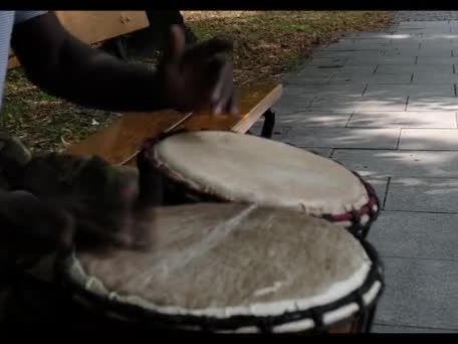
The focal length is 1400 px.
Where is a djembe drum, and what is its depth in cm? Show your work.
Location: (229, 276)
Edges: (63, 282), (380, 270)
Apparent size = √((380 − 63)² + (282 − 270)²) = 317 px
Actual size ≈ 33.0 cm
Distance = focal length × actual size / apparent size = 1400 × 33.0 / 317 = 145.7 cm
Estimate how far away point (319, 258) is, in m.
1.500
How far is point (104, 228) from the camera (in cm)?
135.8
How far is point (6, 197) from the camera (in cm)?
136.8
